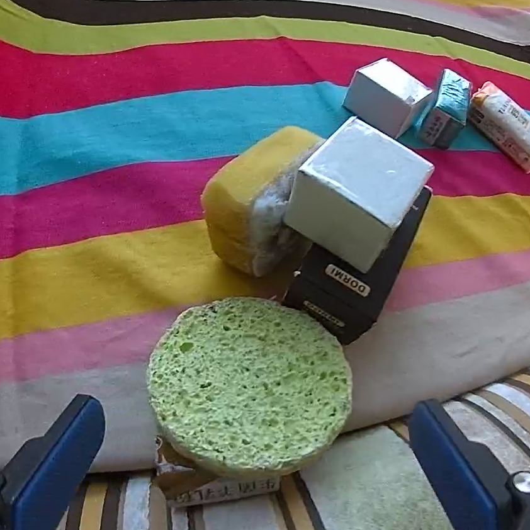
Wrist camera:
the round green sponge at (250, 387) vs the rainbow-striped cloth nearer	the round green sponge
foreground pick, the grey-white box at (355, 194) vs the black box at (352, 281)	the grey-white box
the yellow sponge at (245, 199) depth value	14.7 centimetres
